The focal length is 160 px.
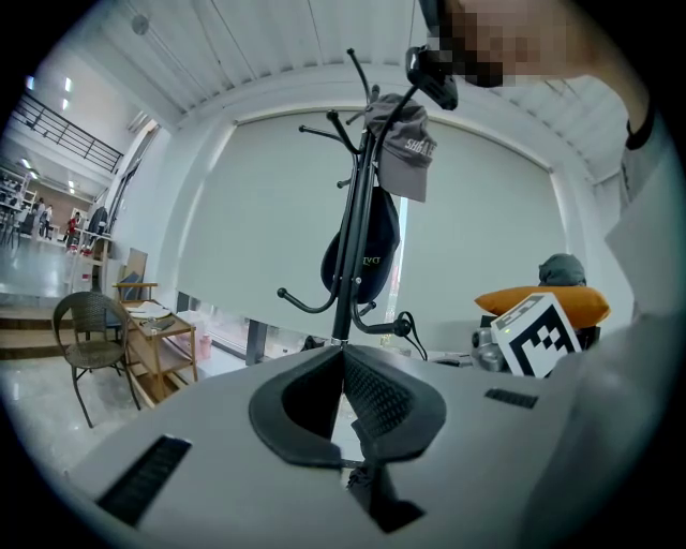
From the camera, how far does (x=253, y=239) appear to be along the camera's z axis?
3.263 ft

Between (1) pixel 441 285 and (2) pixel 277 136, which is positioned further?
(2) pixel 277 136

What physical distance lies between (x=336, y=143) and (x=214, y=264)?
1.277 metres

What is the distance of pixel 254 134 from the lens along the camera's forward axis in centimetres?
116.4

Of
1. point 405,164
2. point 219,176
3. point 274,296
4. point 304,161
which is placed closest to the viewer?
point 405,164

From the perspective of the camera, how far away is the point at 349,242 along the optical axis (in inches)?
11.42

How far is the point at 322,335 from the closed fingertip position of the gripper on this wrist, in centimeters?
83.1

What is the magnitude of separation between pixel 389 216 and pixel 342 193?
0.757 m

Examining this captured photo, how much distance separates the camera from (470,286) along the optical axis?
2.678 feet

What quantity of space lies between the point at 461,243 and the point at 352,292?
0.943m

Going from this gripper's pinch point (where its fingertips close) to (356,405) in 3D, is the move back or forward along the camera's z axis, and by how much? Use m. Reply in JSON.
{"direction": "back", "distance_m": 0.027}

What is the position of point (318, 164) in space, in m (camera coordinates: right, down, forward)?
(-0.160, -0.747, 1.014)

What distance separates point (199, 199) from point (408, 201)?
5.728 ft

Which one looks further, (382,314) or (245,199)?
(245,199)

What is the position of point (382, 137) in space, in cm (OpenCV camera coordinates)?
(8.7, -28.5, 28.4)

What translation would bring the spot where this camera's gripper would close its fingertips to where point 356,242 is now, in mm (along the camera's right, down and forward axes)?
(18, -103, 175)

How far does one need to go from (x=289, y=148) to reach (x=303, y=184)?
427 mm

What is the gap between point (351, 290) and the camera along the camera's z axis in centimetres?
27.5

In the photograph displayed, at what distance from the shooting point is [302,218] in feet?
3.175

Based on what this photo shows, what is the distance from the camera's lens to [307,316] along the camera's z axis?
35.09 inches

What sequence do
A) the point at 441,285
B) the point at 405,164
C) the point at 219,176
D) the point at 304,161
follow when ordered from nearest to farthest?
1. the point at 405,164
2. the point at 441,285
3. the point at 304,161
4. the point at 219,176

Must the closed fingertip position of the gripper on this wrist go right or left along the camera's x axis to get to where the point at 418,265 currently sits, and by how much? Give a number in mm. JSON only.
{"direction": "right", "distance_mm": 430}

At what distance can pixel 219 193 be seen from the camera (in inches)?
43.53

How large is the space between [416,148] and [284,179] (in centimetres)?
103.5

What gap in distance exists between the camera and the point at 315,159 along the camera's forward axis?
102.3cm

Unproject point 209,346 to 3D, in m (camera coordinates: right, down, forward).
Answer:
(-0.919, 0.532, 0.878)

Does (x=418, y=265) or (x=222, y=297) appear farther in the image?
(x=222, y=297)
